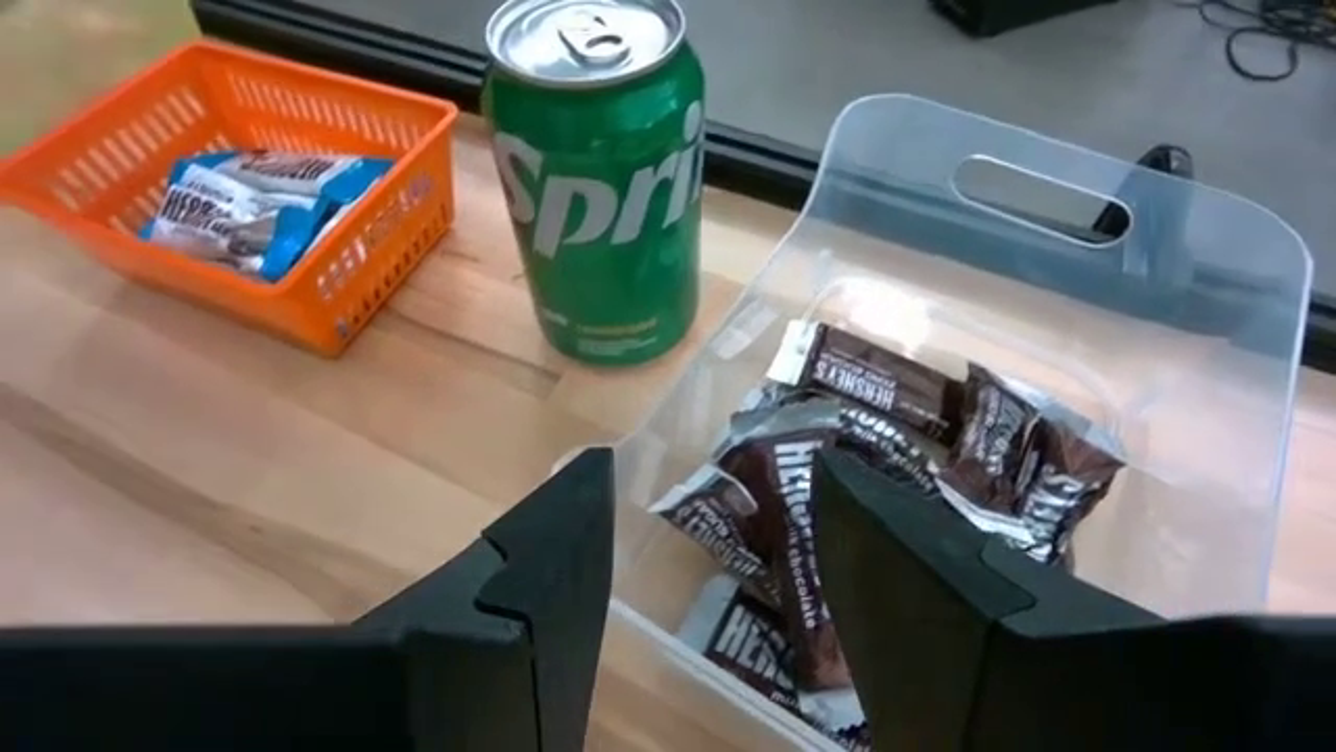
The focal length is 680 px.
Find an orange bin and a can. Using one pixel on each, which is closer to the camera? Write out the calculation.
Orange bin: at (220, 97), depth ≈ 32.0 cm
Can: at (595, 76), depth ≈ 17.1 cm
Comparison: 17.1 < 32.0
Answer: can
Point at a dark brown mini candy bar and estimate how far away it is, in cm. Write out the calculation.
Pixel: (827, 362)
Edges: (782, 345), (957, 409)
Size in pixels = √((957 − 782)² + (409 − 345)²) = 186 px
Actual size ≈ 6.6 cm
Distance from the camera = focal length × actual size / size in pixels = 680 × 6.6 / 186 = 24.1 cm
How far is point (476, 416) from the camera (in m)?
0.258
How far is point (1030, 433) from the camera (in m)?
0.225
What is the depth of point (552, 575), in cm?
6.7
